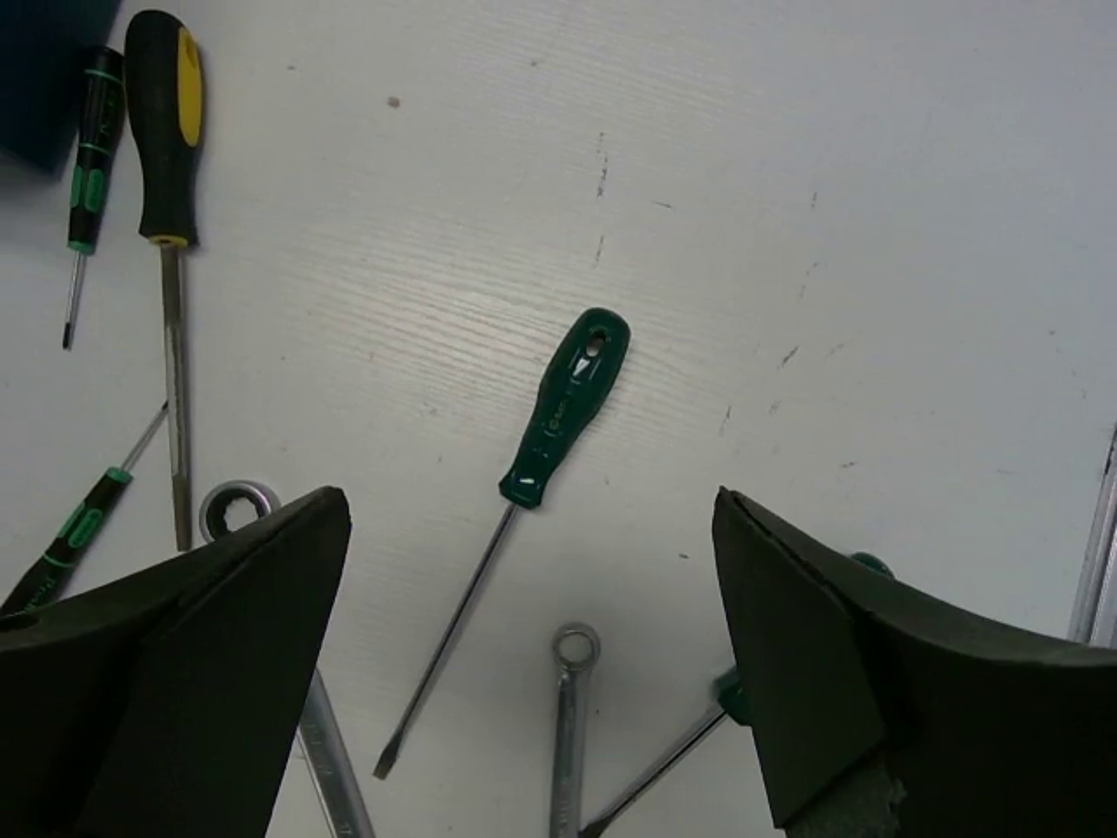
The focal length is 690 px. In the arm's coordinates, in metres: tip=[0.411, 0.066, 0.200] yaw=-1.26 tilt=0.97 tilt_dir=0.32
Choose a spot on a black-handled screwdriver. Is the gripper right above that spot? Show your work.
Black-handled screwdriver: at (102, 109)
Where the gripper would land: (549, 496)
Gap right in the picture ≈ -0.220 m
Gap up in the picture ≈ 0.186 m
Picture right, in the arm's axes = (cos(yaw), sin(yaw)) = (cos(-1.26), sin(-1.26)) = (0.306, -0.952)
Picture up, in the arm's axes = (-sin(yaw), cos(yaw)) = (0.952, 0.306)
Move = gap right * picture right + gap up * picture up = -0.220 * (0.306, -0.952) + 0.186 * (0.952, 0.306) = (0.110, 0.266) m
Target = tip + move = (0.411, 0.066) + (0.110, 0.266) = (0.521, 0.332) m
Length of the move = sqrt(0.110^2 + 0.266^2) = 0.288 m
Lined up (within 0.02 m)? 0.288 >= 0.02, so no
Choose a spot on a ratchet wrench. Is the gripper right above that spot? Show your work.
Ratchet wrench: at (576, 646)
Where the gripper would land: (549, 496)
Gap right in the picture ≈ 0.013 m
Gap up in the picture ≈ -0.073 m
Picture right, in the arm's axes = (cos(yaw), sin(yaw)) = (cos(-1.26), sin(-1.26)) = (0.306, -0.952)
Picture up, in the arm's axes = (-sin(yaw), cos(yaw)) = (0.952, 0.306)
Move = gap right * picture right + gap up * picture up = 0.013 * (0.306, -0.952) + (-0.073) * (0.952, 0.306) = (-0.066, -0.035) m
Target = tip + move = (0.411, 0.066) + (-0.066, -0.035) = (0.345, 0.031) m
Length of the move = sqrt((-0.066)^2 + (-0.035)^2) = 0.075 m
Lined up (within 0.02 m)? 0.075 >= 0.02, so no
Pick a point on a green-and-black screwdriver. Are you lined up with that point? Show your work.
Green-and-black screwdriver: at (580, 376)
Where the gripper would land: (549, 496)
Gap right in the picture ≈ 0.014 m
Gap up in the picture ≈ 0.054 m
Picture right, in the arm's axes = (cos(yaw), sin(yaw)) = (cos(-1.26), sin(-1.26)) = (0.306, -0.952)
Picture up, in the arm's axes = (-sin(yaw), cos(yaw)) = (0.952, 0.306)
Move = gap right * picture right + gap up * picture up = 0.014 * (0.306, -0.952) + 0.054 * (0.952, 0.306) = (0.056, 0.003) m
Target = tip + move = (0.411, 0.066) + (0.056, 0.003) = (0.467, 0.069) m
Length of the move = sqrt(0.056^2 + 0.003^2) = 0.056 m
Lined up (within 0.02 m)? 0.056 >= 0.02, so no
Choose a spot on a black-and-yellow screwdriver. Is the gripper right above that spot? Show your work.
Black-and-yellow screwdriver: at (161, 51)
Where the gripper would land: (549, 496)
Gap right in the picture ≈ -0.183 m
Gap up in the picture ≈ 0.207 m
Picture right, in the arm's axes = (cos(yaw), sin(yaw)) = (cos(-1.26), sin(-1.26)) = (0.306, -0.952)
Picture up, in the arm's axes = (-sin(yaw), cos(yaw)) = (0.952, 0.306)
Move = gap right * picture right + gap up * picture up = -0.183 * (0.306, -0.952) + 0.207 * (0.952, 0.306) = (0.141, 0.238) m
Target = tip + move = (0.411, 0.066) + (0.141, 0.238) = (0.552, 0.304) m
Length of the move = sqrt(0.141^2 + 0.238^2) = 0.277 m
Lined up (within 0.02 m)? 0.277 >= 0.02, so no
